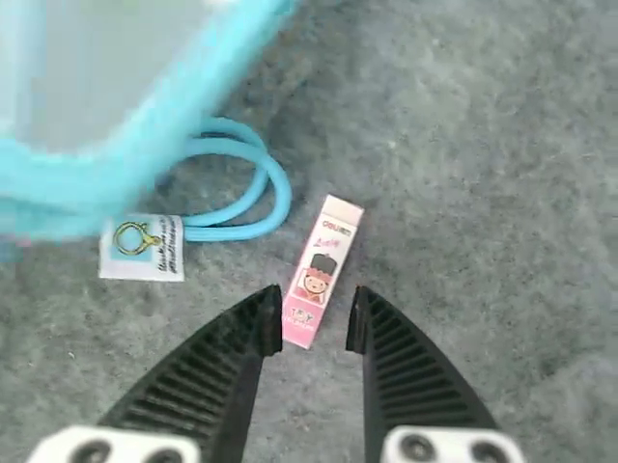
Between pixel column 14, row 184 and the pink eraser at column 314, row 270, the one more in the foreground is pixel column 14, row 184.
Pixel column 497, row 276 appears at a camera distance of 186 mm.
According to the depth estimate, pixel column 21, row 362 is 179 mm from the camera.
